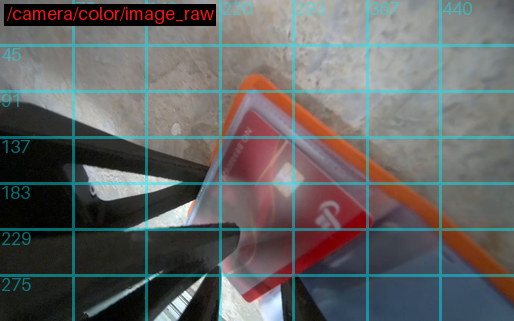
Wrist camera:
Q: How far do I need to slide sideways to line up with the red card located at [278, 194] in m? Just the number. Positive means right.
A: 0.013
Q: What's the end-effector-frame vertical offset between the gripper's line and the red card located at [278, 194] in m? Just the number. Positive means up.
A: 0.049
